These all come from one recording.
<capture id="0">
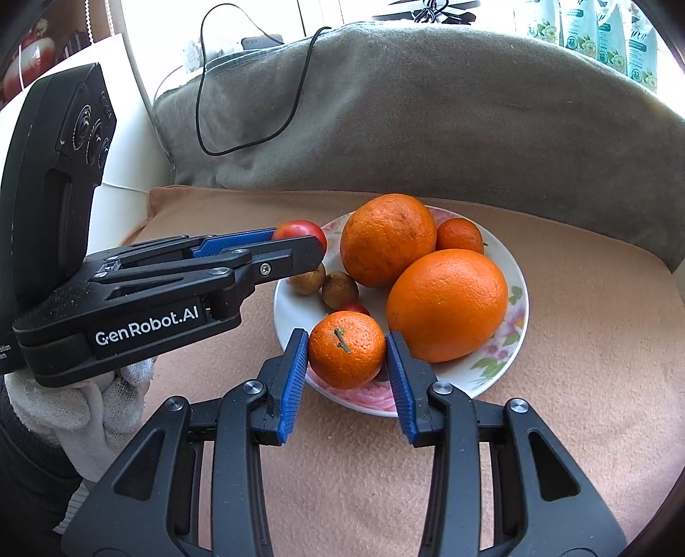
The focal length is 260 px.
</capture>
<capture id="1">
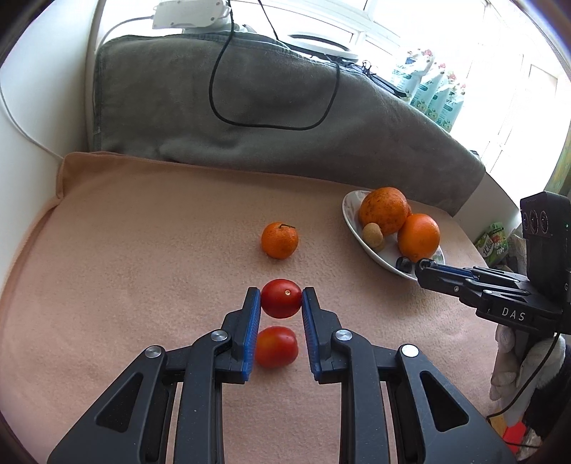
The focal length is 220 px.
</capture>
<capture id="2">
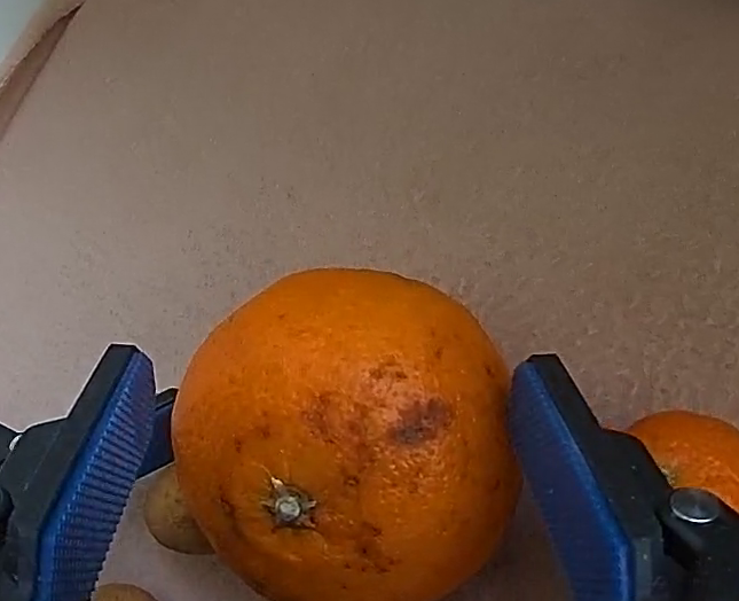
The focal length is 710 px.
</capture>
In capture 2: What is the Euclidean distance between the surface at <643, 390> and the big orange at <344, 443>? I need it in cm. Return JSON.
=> {"value_cm": 6.6}
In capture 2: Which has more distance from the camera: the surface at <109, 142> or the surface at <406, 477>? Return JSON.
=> {"value": "surface at <109, 142>"}
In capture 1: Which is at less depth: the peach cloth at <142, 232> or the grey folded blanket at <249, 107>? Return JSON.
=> {"value": "peach cloth"}
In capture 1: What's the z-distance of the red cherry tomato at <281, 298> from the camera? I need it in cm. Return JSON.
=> {"value_cm": 11.8}
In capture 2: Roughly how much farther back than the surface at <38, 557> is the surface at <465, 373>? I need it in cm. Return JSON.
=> {"value_cm": 5.6}
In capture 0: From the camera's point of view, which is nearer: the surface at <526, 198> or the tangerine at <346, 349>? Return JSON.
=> {"value": "tangerine at <346, 349>"}
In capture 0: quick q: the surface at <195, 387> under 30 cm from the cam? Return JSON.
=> {"value": true}
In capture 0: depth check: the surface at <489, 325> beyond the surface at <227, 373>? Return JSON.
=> {"value": false}
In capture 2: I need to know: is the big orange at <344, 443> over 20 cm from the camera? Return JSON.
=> {"value": false}
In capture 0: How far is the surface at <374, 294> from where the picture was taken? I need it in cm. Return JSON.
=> {"value_cm": 20.1}
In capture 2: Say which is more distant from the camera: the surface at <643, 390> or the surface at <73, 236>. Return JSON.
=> {"value": "surface at <73, 236>"}
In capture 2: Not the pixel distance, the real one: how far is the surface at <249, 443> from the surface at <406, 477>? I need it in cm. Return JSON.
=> {"value_cm": 2.8}
